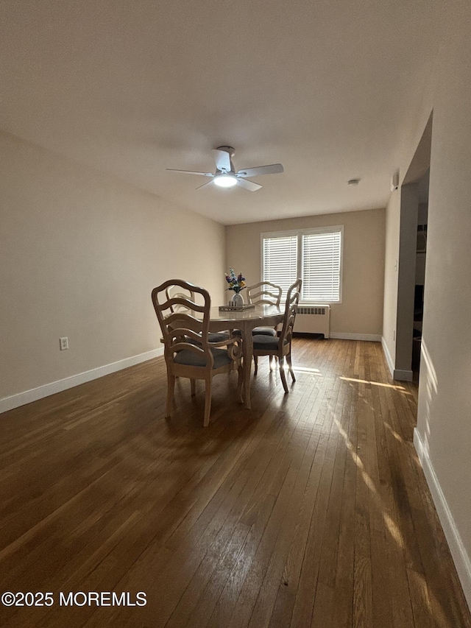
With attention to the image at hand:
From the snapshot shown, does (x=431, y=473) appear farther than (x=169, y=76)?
No

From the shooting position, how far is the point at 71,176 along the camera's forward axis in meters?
2.96

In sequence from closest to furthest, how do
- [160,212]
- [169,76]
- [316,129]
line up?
[169,76] → [316,129] → [160,212]

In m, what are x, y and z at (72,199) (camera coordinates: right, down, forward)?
(-1.70, -1.19, 2.98)

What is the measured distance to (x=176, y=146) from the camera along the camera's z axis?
2.65 m

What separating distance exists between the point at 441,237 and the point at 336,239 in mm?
4199

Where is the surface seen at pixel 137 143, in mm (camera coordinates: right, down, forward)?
(-881, -1543, 2576)

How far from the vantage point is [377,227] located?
507 centimetres

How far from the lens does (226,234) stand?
247 inches

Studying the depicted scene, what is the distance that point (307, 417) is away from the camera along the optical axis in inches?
89.9

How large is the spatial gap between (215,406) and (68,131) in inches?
104

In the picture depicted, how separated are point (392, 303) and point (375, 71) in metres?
2.43

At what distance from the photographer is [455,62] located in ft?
4.18

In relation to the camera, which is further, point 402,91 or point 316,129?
point 316,129

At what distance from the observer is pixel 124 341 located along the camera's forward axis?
12.1 ft

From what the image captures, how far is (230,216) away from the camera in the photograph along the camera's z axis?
17.8 ft

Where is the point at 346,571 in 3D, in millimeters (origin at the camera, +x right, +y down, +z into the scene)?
(409, 946, 1047)

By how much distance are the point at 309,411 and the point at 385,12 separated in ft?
8.07

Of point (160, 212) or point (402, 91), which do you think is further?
point (160, 212)

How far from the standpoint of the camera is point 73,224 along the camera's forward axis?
3004 millimetres

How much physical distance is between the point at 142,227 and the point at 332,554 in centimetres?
386

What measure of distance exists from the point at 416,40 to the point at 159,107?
1.60m

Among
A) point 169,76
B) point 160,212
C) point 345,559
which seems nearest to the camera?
point 345,559
